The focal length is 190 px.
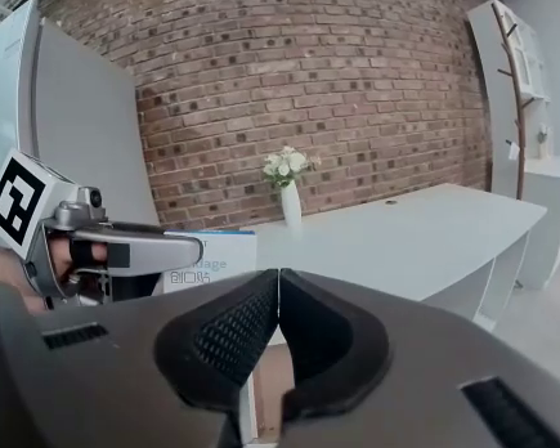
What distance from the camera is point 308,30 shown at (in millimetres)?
592

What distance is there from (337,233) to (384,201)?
38.2 cm

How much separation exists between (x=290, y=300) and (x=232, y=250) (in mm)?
94

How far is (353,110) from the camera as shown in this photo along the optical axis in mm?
751

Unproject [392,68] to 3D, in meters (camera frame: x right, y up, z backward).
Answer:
(0.566, 0.739, -0.687)

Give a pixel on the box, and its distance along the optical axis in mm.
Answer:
(207, 263), 177 mm

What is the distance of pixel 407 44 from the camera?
0.636 metres

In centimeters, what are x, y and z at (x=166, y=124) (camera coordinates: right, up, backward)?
(-49.1, 40.4, -69.2)

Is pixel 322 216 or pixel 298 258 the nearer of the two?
pixel 298 258

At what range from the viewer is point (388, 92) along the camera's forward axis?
0.731 meters

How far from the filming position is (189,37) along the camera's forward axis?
55.6 cm

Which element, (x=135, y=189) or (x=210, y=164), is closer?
(x=135, y=189)

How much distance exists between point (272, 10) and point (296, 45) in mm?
211

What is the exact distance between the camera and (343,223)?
0.763 meters

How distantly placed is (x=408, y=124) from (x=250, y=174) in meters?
0.841

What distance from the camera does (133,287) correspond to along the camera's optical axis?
17.2cm

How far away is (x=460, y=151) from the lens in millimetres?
892
